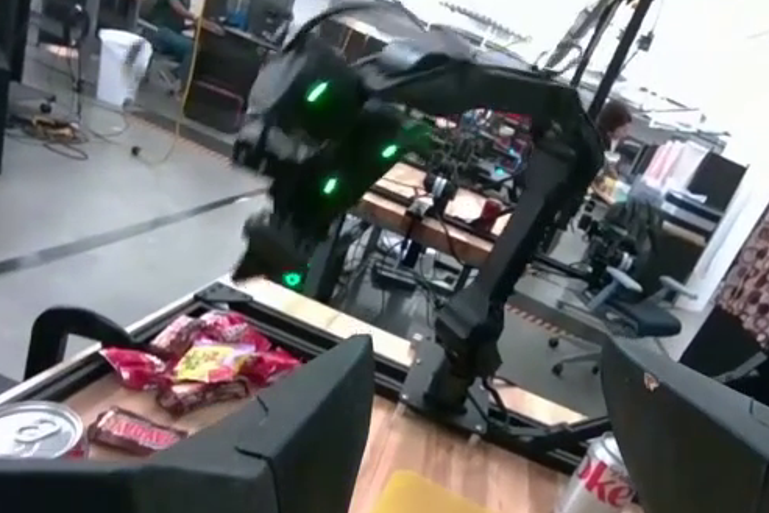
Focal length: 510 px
Ignoring sideways offset, the red can located at (27, 431) is ahead of the fingertips along the gripper's pointing direction by 16 cm.
Taken left-right from the claw, the red can located at (27, 431) is located 27 cm to the left.
Seen from the hand camera, aiming at the red can located at (27, 431) calls for a shift down.
